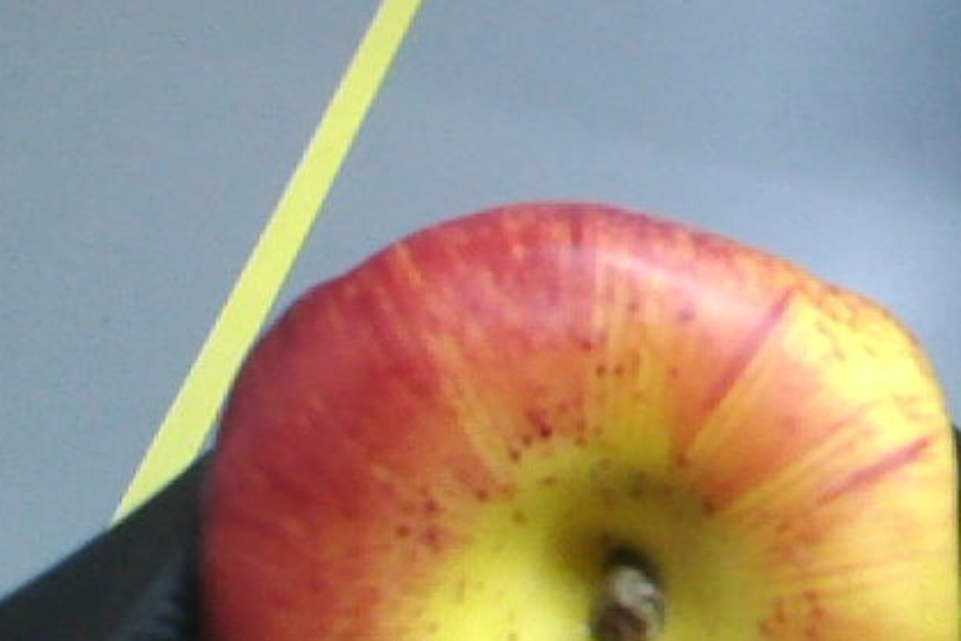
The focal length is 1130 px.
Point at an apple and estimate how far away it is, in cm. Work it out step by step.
Pixel: (580, 492)
Edges: (205, 502), (957, 502)
Size in the image = 957 - 205 = 752 px
Real size ~ 6.5 cm
Distance = focal length * real size / size in the image = 1130 * 6.5 / 752 = 9.8 cm
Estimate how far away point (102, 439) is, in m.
1.34
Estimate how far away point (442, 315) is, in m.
0.10
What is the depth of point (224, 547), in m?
0.10
